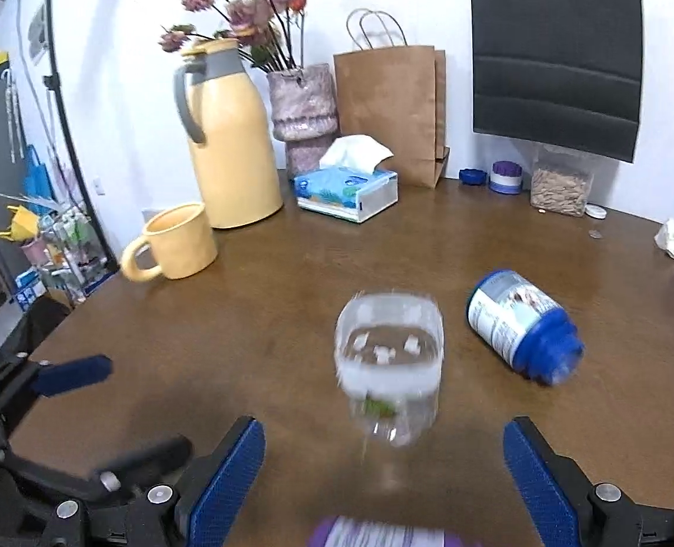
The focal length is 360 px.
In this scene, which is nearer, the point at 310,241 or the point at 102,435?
the point at 102,435

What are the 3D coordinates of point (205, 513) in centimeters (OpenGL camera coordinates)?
(-3.3, -5.4, -6.6)

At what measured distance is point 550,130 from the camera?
43.6 cm

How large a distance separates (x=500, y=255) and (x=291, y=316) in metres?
0.269

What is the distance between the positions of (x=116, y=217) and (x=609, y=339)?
182.0 centimetres

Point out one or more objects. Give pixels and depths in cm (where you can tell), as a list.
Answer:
- brown table (654, 423): 19.5 cm
- clear plastic cup (390, 361)
- blue bottle (525, 326): 24.3 cm

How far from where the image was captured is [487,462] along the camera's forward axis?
0.212 m

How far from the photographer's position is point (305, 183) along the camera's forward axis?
22.80 inches

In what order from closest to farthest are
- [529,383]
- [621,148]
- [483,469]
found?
1. [483,469]
2. [529,383]
3. [621,148]

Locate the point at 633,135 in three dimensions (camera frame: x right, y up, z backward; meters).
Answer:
(0.401, 0.216, -0.354)

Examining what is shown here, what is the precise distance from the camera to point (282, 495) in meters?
0.216

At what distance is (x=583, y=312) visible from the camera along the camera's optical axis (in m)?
0.321

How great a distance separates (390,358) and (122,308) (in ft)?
1.407

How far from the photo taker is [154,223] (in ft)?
1.625

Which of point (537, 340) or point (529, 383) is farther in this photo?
point (529, 383)

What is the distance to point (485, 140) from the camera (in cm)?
62.3

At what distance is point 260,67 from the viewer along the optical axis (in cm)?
63.6

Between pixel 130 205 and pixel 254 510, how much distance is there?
4.946ft
